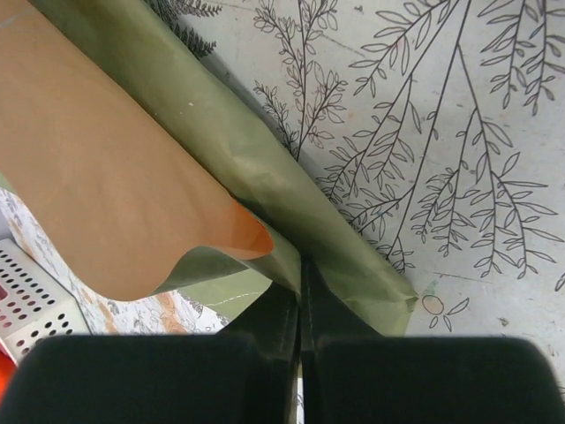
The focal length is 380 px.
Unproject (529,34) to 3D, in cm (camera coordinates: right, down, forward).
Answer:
(5.4, -3.9, 7.9)

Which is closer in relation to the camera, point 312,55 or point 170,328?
point 312,55

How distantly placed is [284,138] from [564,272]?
0.098 m

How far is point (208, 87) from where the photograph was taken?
13.6cm

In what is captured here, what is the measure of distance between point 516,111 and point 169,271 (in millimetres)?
110

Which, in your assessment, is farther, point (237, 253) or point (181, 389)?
point (237, 253)

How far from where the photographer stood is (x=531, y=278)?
0.337ft

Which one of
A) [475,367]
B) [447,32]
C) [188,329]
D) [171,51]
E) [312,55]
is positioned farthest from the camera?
[188,329]

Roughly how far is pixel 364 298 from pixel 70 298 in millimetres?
466

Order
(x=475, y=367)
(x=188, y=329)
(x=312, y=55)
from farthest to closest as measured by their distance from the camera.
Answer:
1. (x=188, y=329)
2. (x=312, y=55)
3. (x=475, y=367)

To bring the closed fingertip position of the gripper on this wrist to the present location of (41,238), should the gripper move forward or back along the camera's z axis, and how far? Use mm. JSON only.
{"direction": "forward", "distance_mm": 312}

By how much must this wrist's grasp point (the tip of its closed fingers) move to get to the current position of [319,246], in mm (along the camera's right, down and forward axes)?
(5, -8, -13)

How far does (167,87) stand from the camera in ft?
0.466

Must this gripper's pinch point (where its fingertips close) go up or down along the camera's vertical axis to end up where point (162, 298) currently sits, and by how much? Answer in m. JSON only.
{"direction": "down", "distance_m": 0.046}

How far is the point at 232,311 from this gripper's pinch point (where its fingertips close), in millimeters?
88

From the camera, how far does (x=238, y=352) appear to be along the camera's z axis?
0.036 metres

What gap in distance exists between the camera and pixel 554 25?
76 mm

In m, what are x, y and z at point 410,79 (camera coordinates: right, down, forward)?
(0.035, -0.036, 0.101)

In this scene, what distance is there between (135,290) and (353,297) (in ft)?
0.255

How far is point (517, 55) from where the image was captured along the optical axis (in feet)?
0.270

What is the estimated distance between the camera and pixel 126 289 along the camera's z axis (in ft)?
0.431

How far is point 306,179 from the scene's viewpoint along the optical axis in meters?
0.132

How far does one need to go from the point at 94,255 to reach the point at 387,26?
4.61 inches

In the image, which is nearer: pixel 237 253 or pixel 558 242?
pixel 558 242

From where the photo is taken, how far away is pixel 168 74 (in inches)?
5.52

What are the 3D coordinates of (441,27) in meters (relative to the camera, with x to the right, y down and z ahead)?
(0.039, -0.045, 0.090)

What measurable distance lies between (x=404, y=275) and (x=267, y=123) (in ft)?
0.246
